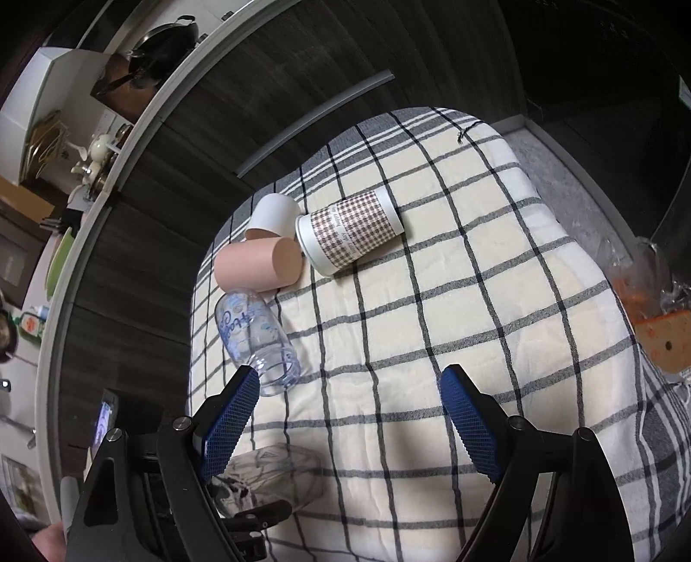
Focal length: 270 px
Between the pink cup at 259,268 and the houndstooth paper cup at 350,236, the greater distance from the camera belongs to the pink cup.
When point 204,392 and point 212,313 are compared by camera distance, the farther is point 212,313.
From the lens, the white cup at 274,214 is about 31.1cm away.
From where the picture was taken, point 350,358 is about 25.0cm away.
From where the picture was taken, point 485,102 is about 60.4cm away.
